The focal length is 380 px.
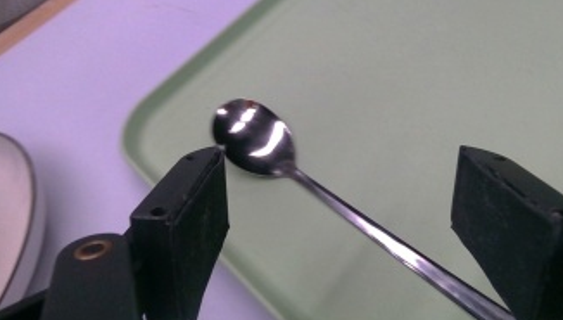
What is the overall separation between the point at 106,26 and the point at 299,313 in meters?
0.291

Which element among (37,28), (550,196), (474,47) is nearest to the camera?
(550,196)

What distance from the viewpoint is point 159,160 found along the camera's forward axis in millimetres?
225

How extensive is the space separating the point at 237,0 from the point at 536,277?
281 mm

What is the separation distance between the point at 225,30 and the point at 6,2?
1707mm

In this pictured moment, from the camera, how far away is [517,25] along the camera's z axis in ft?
0.670

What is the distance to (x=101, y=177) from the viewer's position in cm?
23.5

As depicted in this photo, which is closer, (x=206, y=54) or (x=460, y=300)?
(x=460, y=300)

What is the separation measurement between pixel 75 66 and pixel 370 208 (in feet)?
0.867

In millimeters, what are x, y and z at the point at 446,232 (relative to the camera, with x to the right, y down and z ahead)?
(71, 31, 159)

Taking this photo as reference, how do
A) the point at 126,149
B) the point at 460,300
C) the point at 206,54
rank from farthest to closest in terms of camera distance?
the point at 206,54 → the point at 126,149 → the point at 460,300

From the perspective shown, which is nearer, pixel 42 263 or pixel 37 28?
pixel 42 263

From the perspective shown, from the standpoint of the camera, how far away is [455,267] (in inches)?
5.95

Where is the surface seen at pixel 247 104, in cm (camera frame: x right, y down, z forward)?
(-1.9, -3.2, 21.8)

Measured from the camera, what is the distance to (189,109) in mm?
241

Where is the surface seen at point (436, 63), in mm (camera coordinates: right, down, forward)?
(88, -55, 206)

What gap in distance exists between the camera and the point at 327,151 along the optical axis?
19.7 centimetres

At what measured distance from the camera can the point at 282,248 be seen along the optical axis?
0.176m

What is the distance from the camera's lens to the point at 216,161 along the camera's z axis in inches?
3.78

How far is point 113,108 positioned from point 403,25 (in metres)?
0.203

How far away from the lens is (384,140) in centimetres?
19.0

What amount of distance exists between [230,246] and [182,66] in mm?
129

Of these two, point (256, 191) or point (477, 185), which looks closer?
point (477, 185)
